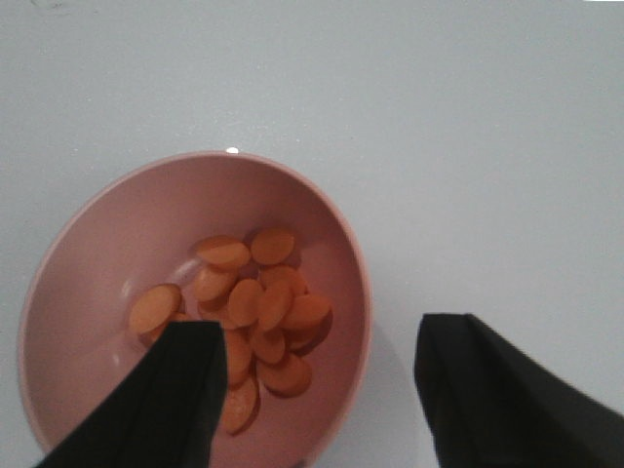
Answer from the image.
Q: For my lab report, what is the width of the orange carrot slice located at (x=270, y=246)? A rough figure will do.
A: 2 centimetres
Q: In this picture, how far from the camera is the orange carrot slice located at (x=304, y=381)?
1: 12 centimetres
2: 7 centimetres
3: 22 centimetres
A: 3
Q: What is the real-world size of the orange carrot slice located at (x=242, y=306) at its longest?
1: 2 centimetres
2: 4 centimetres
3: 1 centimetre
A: 1
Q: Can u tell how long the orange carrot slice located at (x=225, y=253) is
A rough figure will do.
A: 3 centimetres
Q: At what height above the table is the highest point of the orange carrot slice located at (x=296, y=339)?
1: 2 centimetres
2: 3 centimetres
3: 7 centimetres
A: 1
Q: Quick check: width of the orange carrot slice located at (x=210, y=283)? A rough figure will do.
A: 2 centimetres
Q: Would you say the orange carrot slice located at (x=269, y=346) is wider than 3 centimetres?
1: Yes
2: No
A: 2
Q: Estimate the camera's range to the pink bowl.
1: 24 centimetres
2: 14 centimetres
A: 1
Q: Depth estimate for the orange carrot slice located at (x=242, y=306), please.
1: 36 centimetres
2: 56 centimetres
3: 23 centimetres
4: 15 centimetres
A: 3
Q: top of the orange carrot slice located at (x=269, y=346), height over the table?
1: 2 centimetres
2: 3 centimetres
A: 1
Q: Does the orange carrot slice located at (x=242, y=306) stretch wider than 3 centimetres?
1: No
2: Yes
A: 1
